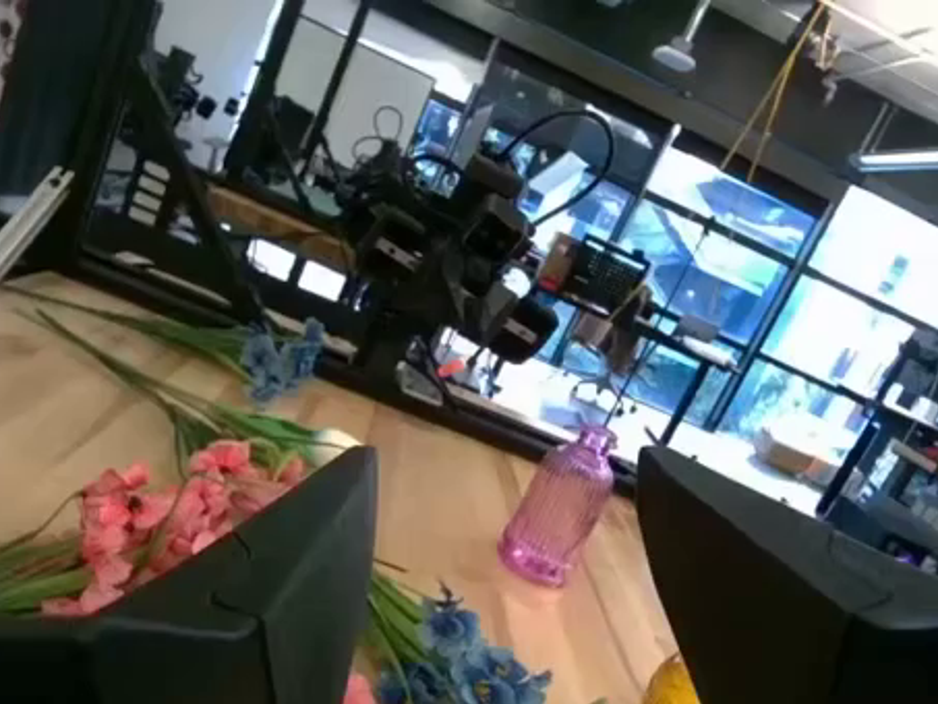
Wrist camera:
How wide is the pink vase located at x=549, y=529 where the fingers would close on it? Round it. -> about 0.06 m
